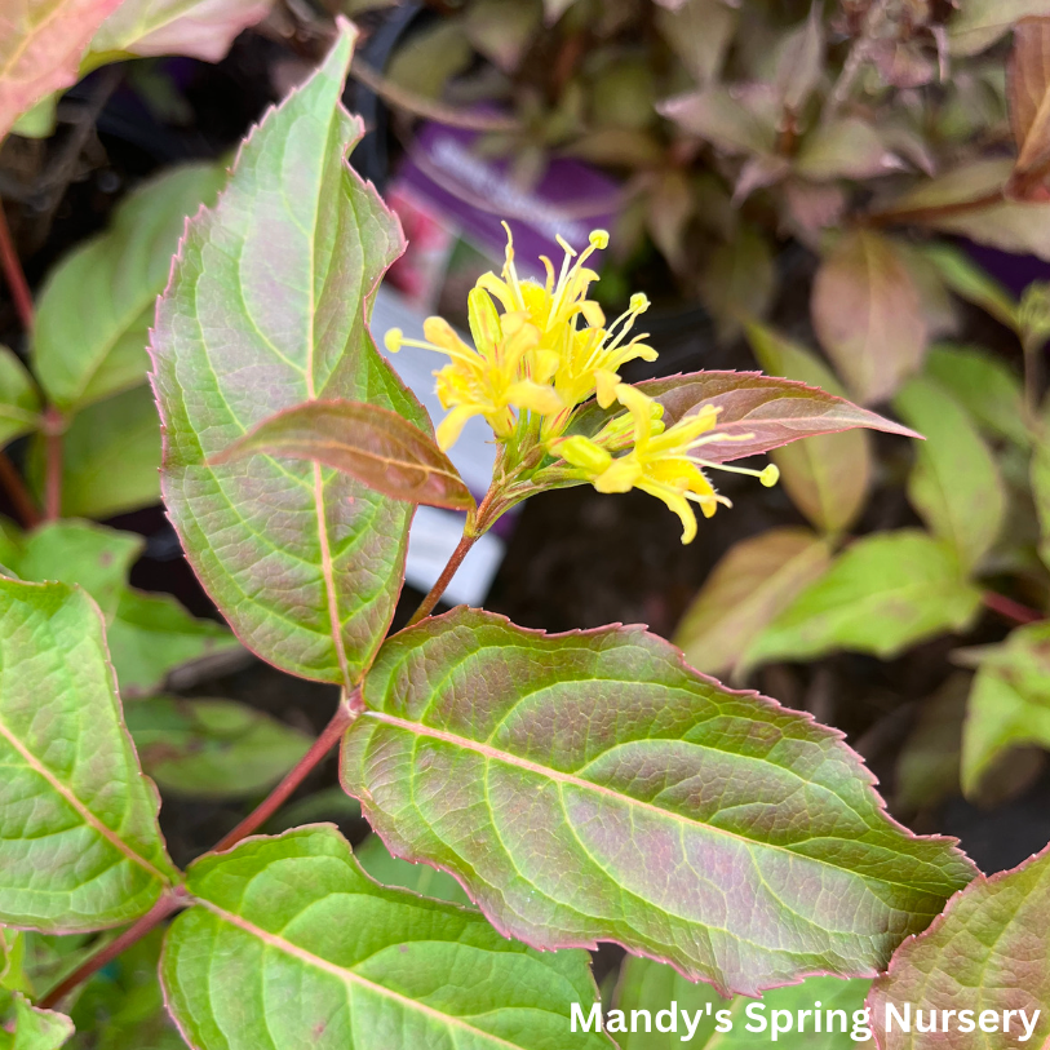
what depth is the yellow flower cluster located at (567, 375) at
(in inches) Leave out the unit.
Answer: 6.1
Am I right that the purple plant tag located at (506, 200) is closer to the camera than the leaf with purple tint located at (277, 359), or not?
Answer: No
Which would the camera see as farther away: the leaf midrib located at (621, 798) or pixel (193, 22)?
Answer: pixel (193, 22)
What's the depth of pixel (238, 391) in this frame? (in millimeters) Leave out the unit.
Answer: 169
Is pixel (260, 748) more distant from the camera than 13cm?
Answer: Yes
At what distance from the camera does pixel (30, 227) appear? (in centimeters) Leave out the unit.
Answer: 31.2
